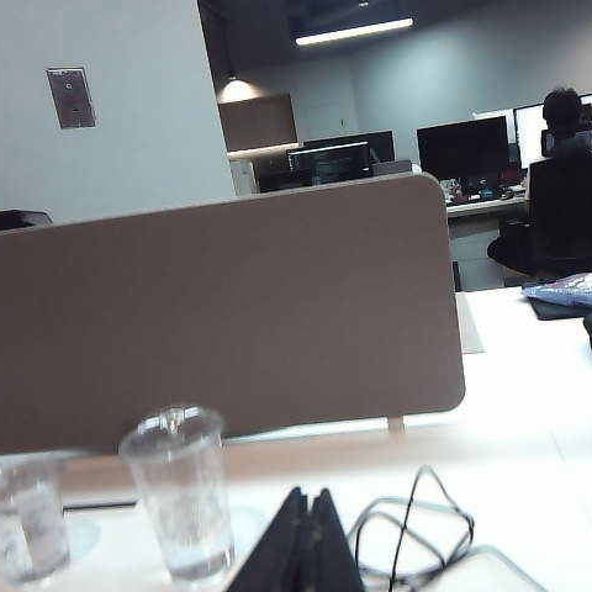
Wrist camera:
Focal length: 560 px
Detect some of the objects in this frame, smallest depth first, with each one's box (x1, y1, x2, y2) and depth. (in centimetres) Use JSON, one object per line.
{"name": "clear plastic cup", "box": [120, 405, 234, 583], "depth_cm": 49.7}
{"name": "metal wall plate", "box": [47, 68, 95, 130], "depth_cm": 212.6}
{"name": "computer monitor", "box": [417, 117, 509, 180], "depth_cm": 382.0}
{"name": "ceiling light", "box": [296, 18, 413, 46], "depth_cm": 469.2}

